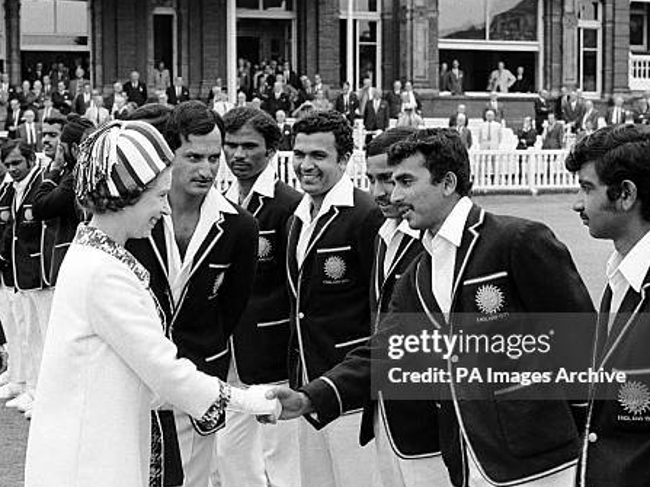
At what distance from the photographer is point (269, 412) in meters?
4.06

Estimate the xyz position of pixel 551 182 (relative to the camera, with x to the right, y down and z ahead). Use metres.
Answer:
(5.70, -1.53, 31.17)

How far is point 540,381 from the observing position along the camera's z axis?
4.07m

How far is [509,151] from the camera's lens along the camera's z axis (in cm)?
3084

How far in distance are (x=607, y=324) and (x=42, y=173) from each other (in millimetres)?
6257

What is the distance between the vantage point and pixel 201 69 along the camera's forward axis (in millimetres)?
37316

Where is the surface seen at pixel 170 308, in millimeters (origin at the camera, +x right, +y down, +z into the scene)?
(-625, 265, 4978)

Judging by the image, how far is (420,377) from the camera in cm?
455

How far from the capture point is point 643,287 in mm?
3567

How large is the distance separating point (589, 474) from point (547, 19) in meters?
41.1

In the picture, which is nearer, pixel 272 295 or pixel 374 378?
pixel 374 378

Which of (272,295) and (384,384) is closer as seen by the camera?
(384,384)

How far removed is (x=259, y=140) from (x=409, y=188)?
1867mm

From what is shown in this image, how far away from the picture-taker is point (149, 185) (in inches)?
143

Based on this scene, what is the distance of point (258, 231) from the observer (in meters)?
5.34

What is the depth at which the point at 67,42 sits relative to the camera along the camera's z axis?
3634 cm

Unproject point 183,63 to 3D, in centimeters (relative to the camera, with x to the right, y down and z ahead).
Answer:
(-428, -547, 3733)

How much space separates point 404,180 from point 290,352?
1.56m

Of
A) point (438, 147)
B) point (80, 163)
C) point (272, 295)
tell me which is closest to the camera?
point (80, 163)

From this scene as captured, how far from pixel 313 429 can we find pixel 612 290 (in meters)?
2.15

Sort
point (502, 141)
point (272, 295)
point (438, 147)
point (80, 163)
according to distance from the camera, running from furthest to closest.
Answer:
1. point (502, 141)
2. point (272, 295)
3. point (438, 147)
4. point (80, 163)

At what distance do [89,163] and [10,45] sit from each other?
1309 inches

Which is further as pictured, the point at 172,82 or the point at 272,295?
the point at 172,82
